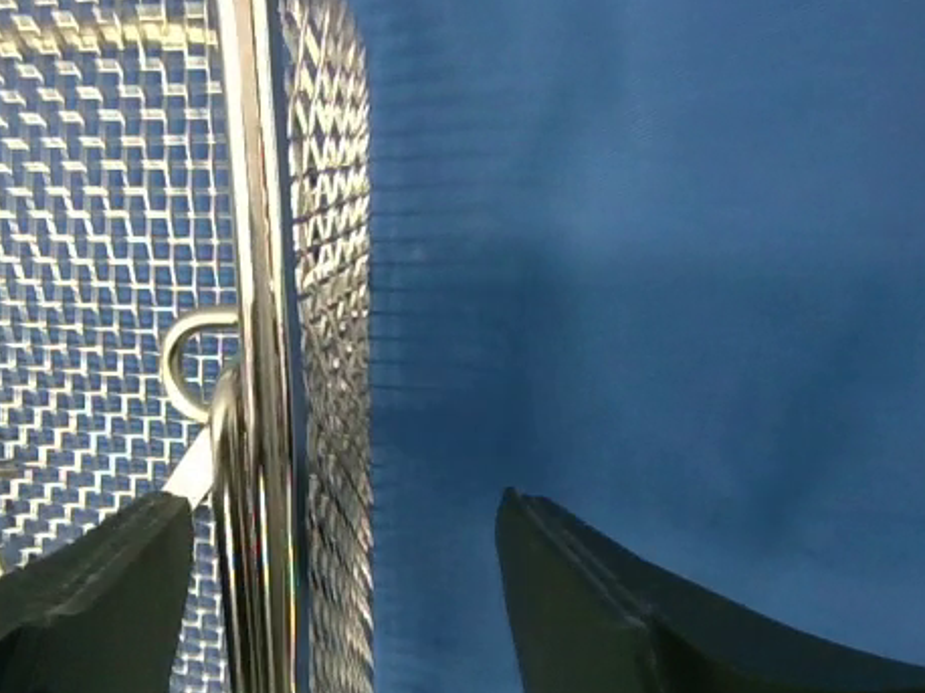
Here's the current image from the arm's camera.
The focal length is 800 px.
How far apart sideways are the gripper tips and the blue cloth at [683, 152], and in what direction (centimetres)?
Right 6.2 cm
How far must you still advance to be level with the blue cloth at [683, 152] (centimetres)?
4.0 cm
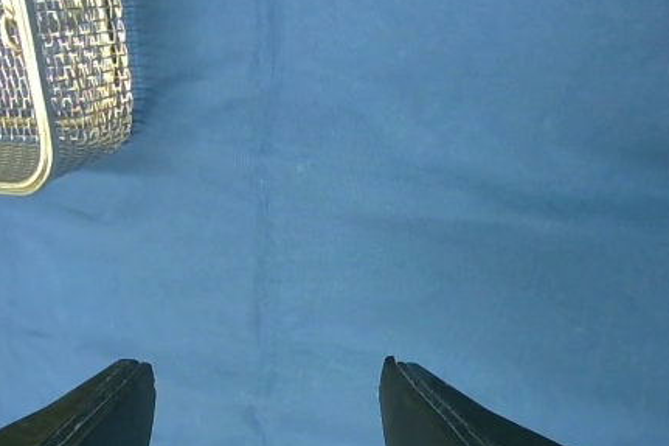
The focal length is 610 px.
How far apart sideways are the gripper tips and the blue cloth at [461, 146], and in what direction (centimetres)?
Right 7.5 cm
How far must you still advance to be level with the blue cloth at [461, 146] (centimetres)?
10.5 cm
